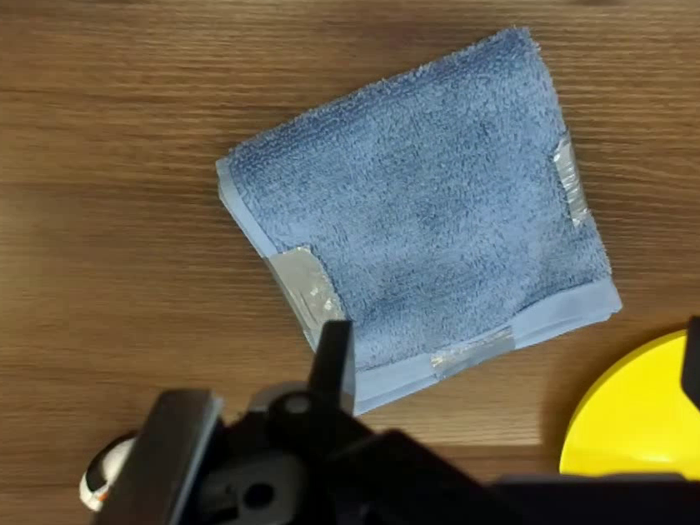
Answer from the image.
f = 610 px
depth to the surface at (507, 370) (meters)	0.369
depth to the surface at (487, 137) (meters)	0.309
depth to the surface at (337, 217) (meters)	0.331
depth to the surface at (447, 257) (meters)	0.335
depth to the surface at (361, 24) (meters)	0.304
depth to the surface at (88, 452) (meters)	0.405
